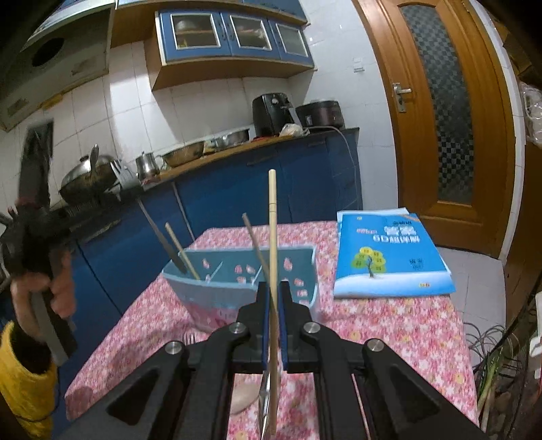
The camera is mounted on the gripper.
The spot at (118, 357) nearer to the lens than the spot at (214, 151)?
a) No
b) Yes
b) Yes
From where the camera is, is the spot at (233, 64) the more distant one compared to the spot at (391, 181)?
a) No
b) Yes
a) No
Check whether the distance from the camera to the spot at (195, 99) is below 200cm.
a) Yes
b) No
a) Yes
I need the actual distance from the spot at (233, 64) to the spot at (195, 99), not the on-screen one.
a) 19.7cm
b) 31.7cm
b) 31.7cm
Now find how far the spot at (118, 357) is from the spot at (204, 110).
a) 201.1cm
b) 128.3cm
c) 52.2cm
d) 81.8cm
b) 128.3cm
How far away from the viewer does the spot at (314, 180) sit?
a) 50.1cm
b) 106.1cm
b) 106.1cm
